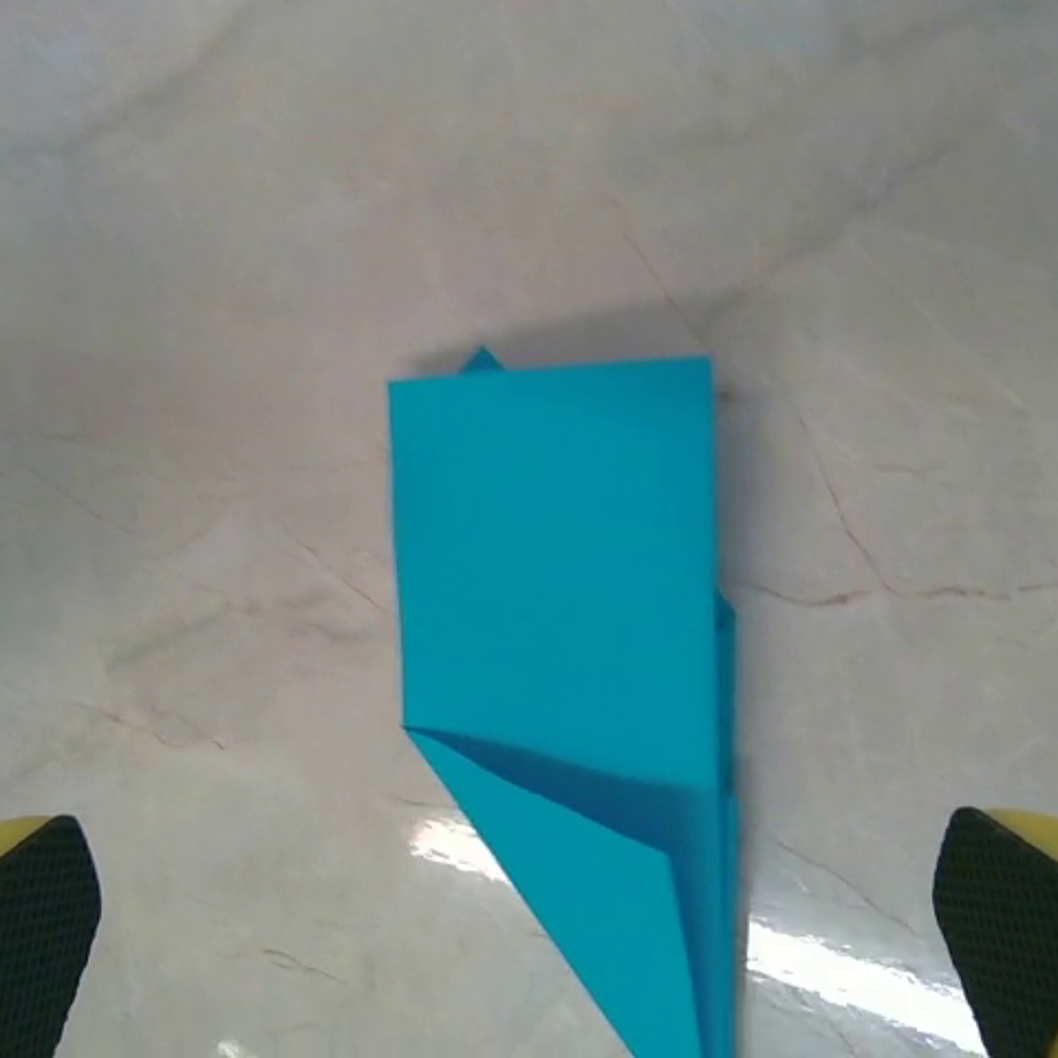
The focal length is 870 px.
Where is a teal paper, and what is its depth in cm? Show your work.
Pixel: (567, 622)
Edges: (556, 368), (581, 980)
Span in the image = sqrt((581 - 556)**2 + (980 - 368)**2) = 613 px
Physical span ~ 15.3 cm
Depth = focal length * physical span / span in the image = 870 * 15.3 / 613 = 21.7 cm
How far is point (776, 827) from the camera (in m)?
0.204
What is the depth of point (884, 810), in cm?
19.3
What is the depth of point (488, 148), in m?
0.234
